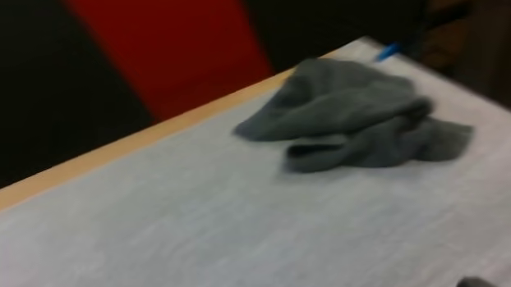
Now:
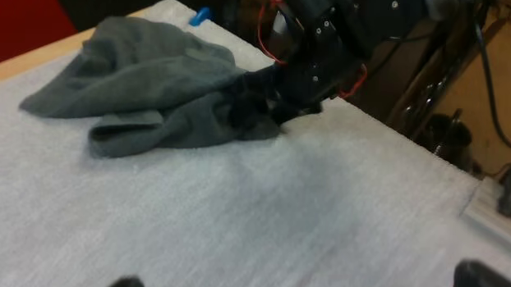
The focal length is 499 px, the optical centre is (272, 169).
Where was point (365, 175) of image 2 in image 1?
out of view
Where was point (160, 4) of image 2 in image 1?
[349, 45]
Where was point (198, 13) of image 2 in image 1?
[385, 50]
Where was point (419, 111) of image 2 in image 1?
out of view
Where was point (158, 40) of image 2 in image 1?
[345, 74]
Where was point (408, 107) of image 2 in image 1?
out of view
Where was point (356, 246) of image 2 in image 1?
out of view
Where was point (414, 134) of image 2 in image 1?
out of view
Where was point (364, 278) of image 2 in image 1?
out of view
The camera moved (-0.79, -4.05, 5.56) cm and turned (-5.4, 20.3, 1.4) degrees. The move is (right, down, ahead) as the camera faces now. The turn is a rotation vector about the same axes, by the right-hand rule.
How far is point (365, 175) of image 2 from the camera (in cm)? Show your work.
Match in image 1: out of view, so can't triangulate
Depth by eye: about 61.6 cm
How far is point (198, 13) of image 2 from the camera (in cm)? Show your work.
Match in image 1: (385, 50)
Lens distortion: small
With the camera's turn undone = (385, 50) rotated by (5.4, -20.3, -1.4) degrees = (203, 0)
Parallax in y = 0 - 13 = -13 px
Pixels from centre = 0 - 169 = -169 px
Depth = (focal length * move down - pixels from centre * move ahead) / parallax = (499 * (-4.05) - (-169) * 5.56) / (-13) = (-2020.95 - (-939.64)) / (-13) = -1081.31 / (-13) = 83.2 cm
